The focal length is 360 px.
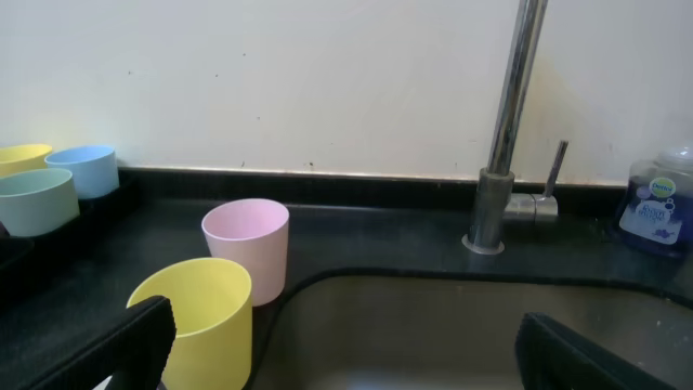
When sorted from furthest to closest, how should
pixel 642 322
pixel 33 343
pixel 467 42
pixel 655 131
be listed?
pixel 655 131 > pixel 467 42 > pixel 642 322 > pixel 33 343

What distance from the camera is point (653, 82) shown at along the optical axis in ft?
1.455

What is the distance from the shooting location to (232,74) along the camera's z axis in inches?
18.28

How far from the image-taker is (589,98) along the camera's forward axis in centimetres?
45.6

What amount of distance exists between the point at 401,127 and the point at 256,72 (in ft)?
0.670

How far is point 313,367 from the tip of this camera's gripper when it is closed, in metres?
0.243

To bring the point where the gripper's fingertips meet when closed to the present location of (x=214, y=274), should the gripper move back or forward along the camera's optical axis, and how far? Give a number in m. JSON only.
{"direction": "forward", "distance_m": 0.168}

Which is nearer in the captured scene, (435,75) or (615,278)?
(615,278)

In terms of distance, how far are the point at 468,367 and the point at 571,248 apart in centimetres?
22.1

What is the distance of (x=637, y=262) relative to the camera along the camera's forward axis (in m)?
0.406

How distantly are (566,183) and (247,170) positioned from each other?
1.509ft

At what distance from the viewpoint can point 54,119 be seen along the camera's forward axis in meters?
0.514

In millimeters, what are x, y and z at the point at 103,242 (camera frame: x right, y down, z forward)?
(-300, 54, 437)

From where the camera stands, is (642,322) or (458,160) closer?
(642,322)

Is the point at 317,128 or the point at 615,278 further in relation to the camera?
the point at 317,128

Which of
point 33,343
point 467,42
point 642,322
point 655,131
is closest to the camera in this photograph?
point 33,343

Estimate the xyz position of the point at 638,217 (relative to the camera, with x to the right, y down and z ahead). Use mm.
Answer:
(363, 23, 435)

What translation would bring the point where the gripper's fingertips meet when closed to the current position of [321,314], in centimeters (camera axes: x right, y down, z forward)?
(-2.4, 8.2, 25.8)

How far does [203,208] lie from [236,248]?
248 millimetres

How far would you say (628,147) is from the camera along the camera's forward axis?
0.480m

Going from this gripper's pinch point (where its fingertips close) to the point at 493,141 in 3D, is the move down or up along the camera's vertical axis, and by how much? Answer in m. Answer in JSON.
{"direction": "up", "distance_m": 0.099}

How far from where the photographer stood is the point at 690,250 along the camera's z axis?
0.416 metres

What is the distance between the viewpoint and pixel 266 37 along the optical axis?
442 mm

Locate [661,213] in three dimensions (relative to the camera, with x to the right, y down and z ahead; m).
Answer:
(0.374, 0.018, 0.416)

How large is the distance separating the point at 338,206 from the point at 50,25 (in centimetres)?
44.5

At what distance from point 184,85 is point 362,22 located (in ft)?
0.816

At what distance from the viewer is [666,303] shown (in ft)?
1.193
